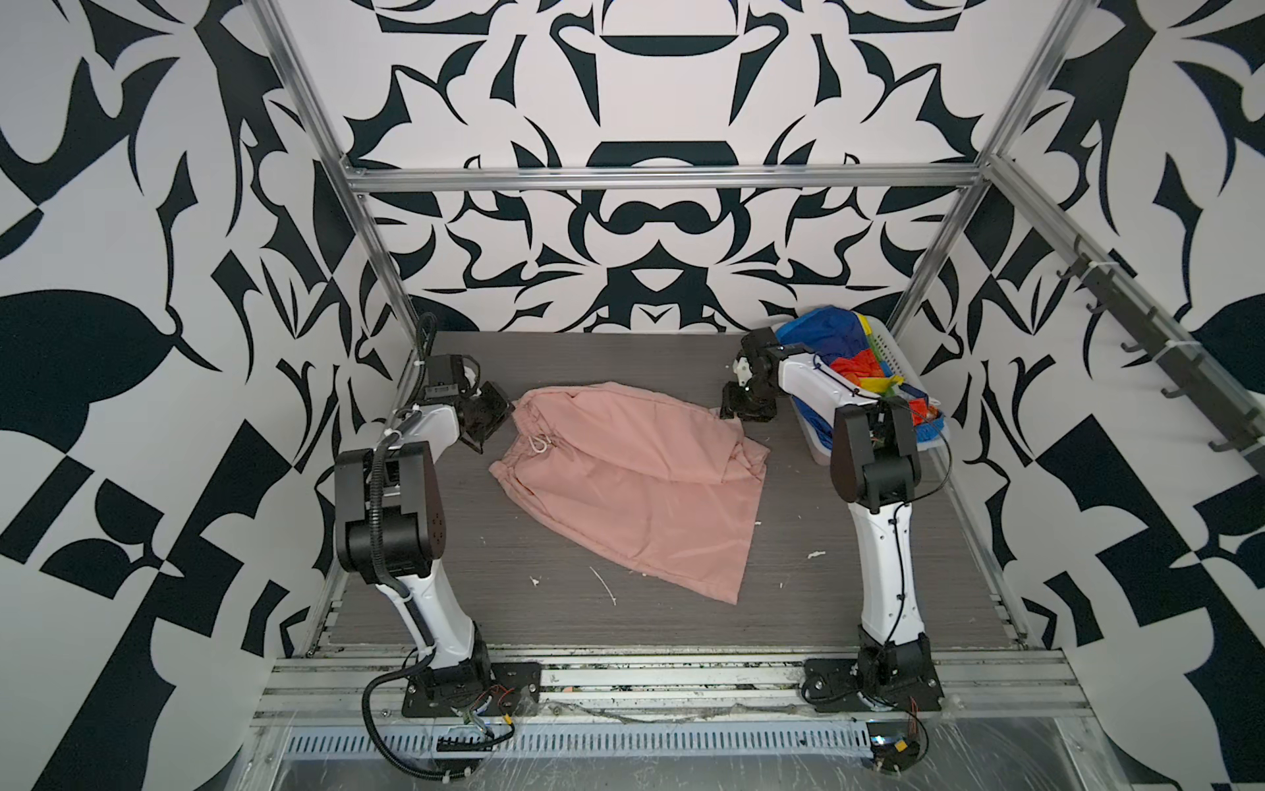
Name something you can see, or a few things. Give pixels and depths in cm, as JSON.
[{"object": "aluminium frame", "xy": [750, 690], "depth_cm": 76.5}, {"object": "small electronics board", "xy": [895, 747], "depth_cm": 71.5}, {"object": "white slotted cable duct", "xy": [790, 739], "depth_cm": 71.7}]
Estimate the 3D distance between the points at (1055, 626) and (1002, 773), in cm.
25.3
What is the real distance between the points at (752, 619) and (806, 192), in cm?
81.5
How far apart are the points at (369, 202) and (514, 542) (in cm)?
73.5
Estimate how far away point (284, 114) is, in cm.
82.1
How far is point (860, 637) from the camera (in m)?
0.706
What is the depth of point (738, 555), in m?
0.890
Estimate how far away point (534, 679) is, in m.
0.758
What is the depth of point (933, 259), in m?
1.099
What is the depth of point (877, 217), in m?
1.051
